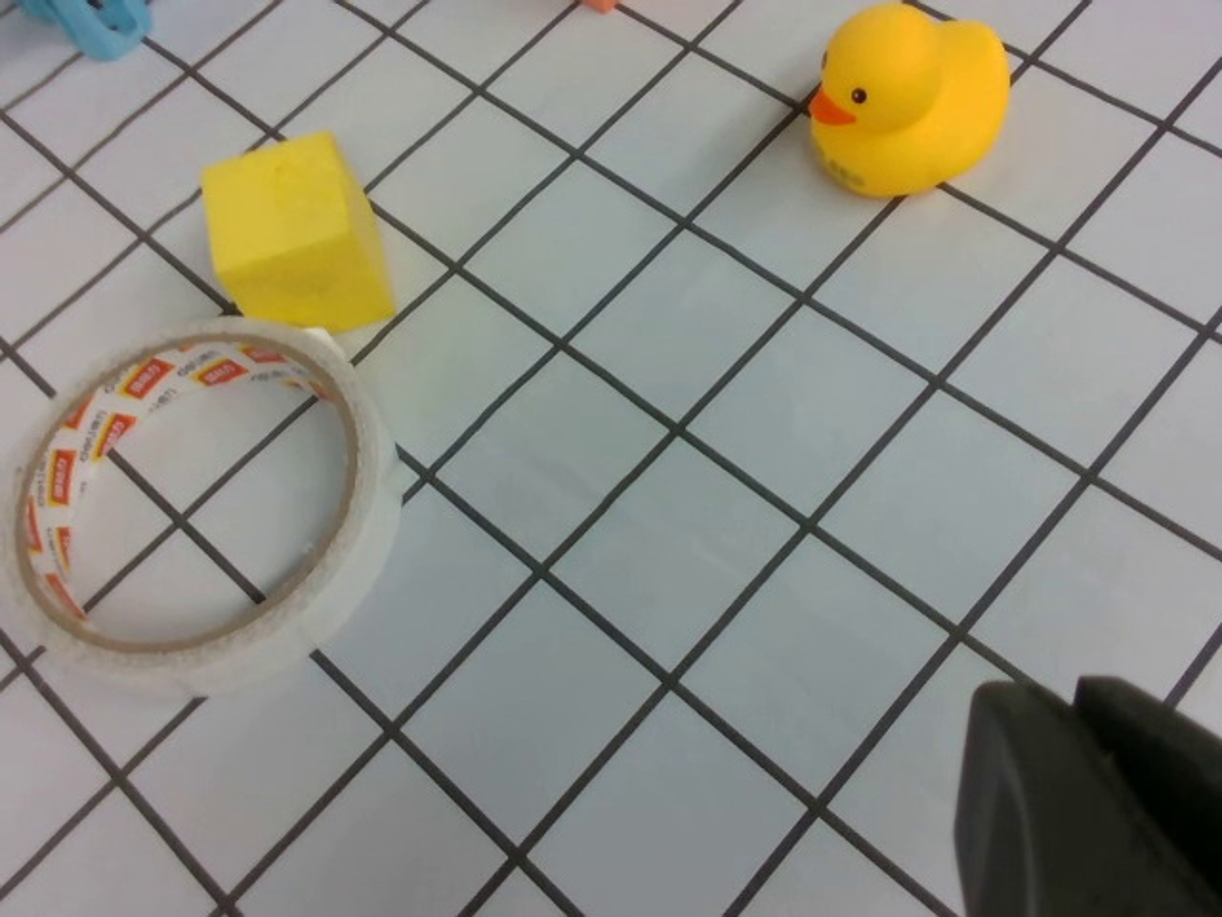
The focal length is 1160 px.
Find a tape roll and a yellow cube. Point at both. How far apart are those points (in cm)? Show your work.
Tape roll: pixel (222, 352), depth ≈ 28.7 cm
Yellow cube: pixel (298, 258), depth ≈ 27.3 cm
Difference in the image plane ≈ 3.0 cm
Depth difference = 28.7 - 27.3 = 1.4 cm
Straight-line distance = sqrt(difference in the image plane^2 + depth difference^2) = sqrt(3.0^2 + 1.4^2) = 3.3 cm
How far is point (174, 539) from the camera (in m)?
0.28
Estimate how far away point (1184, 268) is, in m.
0.28
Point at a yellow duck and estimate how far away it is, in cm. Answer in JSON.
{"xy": [913, 94], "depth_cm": 26.9}
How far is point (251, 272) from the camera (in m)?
0.27
